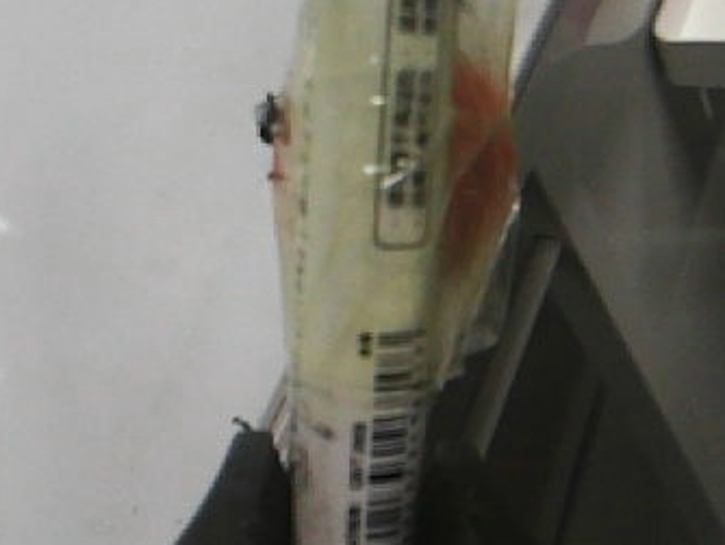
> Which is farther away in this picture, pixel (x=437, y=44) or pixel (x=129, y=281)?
Pixel (x=129, y=281).
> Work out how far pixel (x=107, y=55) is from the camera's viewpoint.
Approx. 211 mm.
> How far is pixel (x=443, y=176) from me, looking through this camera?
Approx. 105 mm.
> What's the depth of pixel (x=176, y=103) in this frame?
Approx. 216 mm.
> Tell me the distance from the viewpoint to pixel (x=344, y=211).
Approx. 102 mm.
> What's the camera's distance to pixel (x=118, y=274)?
Approx. 202 mm.
